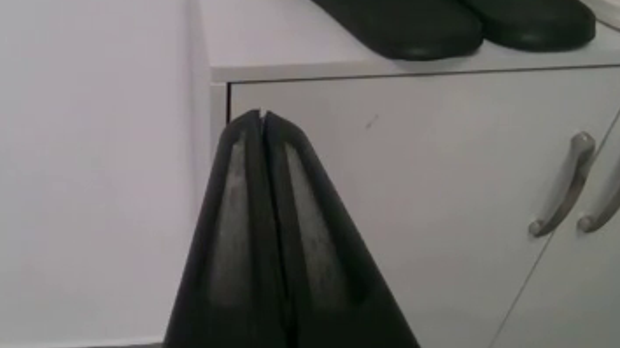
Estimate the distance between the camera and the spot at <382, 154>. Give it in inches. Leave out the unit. 13.2
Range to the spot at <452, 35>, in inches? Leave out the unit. 11.7
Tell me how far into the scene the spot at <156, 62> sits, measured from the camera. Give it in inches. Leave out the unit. 21.4
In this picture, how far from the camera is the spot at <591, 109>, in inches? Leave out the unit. 13.9
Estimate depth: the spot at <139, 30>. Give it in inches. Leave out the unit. 20.4
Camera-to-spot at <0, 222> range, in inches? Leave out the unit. 24.6
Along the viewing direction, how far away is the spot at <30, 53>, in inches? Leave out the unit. 20.0
